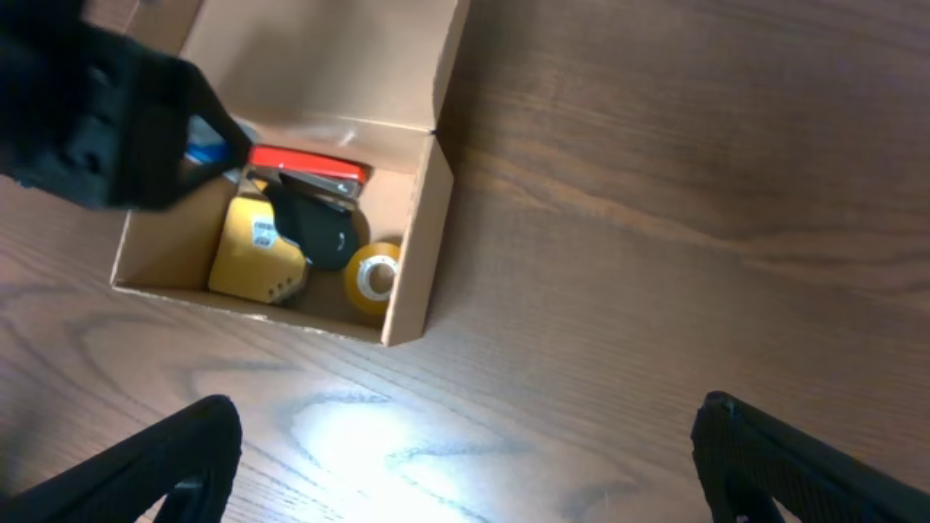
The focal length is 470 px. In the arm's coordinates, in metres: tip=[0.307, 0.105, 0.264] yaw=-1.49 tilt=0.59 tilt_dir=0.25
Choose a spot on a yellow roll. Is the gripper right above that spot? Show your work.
Yellow roll: pixel (379, 254)
Where the gripper would land: (503, 359)
Error right in the picture: about -0.094 m
Error up in the picture: about 0.080 m
Picture right, in the arm's axes = (cos(yaw), sin(yaw)) = (cos(-1.49), sin(-1.49)) = (0.081, -0.997)
Picture up, in the arm's axes = (-sin(yaw), cos(yaw)) = (0.997, 0.081)
Move = error right * picture right + error up * picture up = -0.094 * (0.081, -0.997) + 0.080 * (0.997, 0.081) = (0.072, 0.100) m
New position = tip + move = (0.307, 0.105) + (0.072, 0.100) = (0.379, 0.205) m
Distance to move = sqrt(0.072^2 + 0.100^2) = 0.123 m
Lined up (within 0.02 m)? 0.123 >= 0.02, so no
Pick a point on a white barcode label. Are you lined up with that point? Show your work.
White barcode label: pixel (263, 224)
Where the gripper would land: (503, 359)
Error right in the picture: about -0.193 m
Error up in the picture: about 0.107 m
Picture right, in the arm's axes = (cos(yaw), sin(yaw)) = (cos(-1.49), sin(-1.49)) = (0.081, -0.997)
Picture up, in the arm's axes = (-sin(yaw), cos(yaw)) = (0.997, 0.081)
Move = error right * picture right + error up * picture up = -0.193 * (0.081, -0.997) + 0.107 * (0.997, 0.081) = (0.091, 0.201) m
New position = tip + move = (0.307, 0.105) + (0.091, 0.201) = (0.398, 0.306) m
Distance to move = sqrt(0.091^2 + 0.201^2) = 0.221 m
Lined up (within 0.02 m)? 0.221 >= 0.02, so no
